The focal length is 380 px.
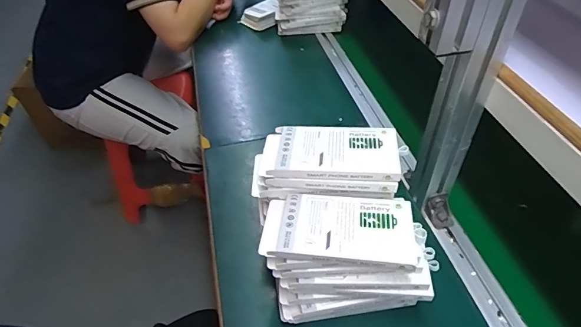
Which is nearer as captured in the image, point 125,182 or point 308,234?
point 308,234

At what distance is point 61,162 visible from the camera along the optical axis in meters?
1.55

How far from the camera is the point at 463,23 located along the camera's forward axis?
34.8 cm

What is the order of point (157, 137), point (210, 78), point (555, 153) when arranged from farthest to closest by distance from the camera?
point (157, 137) > point (210, 78) > point (555, 153)

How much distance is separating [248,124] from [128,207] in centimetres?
88.2

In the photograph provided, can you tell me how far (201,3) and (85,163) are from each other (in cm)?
99.9

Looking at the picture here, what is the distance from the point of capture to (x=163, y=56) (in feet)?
3.86

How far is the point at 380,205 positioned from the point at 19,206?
1.71 m

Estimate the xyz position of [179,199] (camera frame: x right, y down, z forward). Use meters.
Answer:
(-0.396, 0.127, 1.355)

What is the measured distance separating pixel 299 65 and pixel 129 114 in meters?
0.45

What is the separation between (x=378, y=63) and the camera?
918 millimetres

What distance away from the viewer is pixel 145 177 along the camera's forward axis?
1.53m

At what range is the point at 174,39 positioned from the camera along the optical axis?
0.84 m

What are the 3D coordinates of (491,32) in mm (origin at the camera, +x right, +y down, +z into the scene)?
(190, -123, 359)

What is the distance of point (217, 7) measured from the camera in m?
0.94

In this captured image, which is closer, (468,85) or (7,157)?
(468,85)

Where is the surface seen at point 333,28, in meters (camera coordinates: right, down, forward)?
(0.102, -0.316, 0.891)

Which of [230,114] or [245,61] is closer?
[230,114]

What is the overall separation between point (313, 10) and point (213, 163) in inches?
18.12

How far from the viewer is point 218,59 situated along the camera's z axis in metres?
0.84

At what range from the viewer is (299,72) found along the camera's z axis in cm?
84.7

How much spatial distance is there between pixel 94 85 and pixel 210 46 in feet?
1.07

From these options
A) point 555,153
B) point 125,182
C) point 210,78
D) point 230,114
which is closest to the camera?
point 555,153
